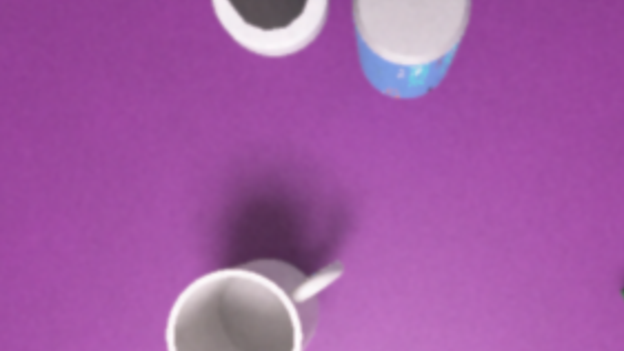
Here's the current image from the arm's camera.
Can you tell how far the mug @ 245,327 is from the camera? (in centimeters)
48.4 centimetres.
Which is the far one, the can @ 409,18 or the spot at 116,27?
The spot at 116,27.
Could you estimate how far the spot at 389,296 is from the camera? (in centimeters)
47.5 centimetres.
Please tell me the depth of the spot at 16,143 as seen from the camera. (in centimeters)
52.4 centimetres.
